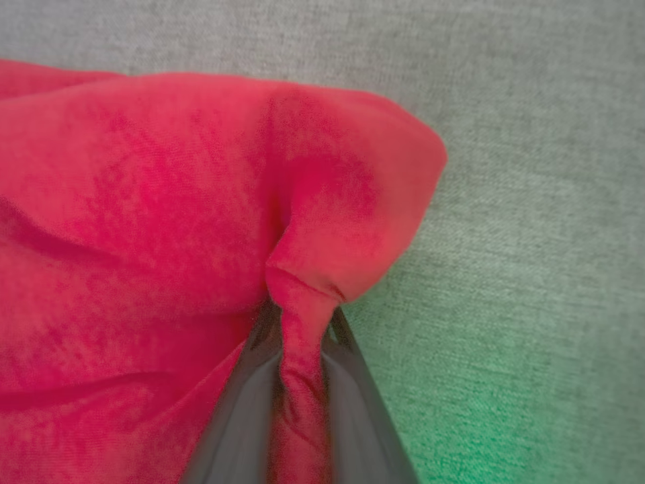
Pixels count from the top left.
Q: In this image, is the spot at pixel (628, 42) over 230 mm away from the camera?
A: nope
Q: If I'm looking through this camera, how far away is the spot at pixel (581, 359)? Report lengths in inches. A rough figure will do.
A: 3
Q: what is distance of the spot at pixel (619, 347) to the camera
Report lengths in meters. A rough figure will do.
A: 0.09
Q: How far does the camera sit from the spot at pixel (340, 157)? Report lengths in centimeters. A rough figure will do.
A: 8
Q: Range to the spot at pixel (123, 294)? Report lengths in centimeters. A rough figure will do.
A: 9
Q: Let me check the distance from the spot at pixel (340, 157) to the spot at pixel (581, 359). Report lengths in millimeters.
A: 80
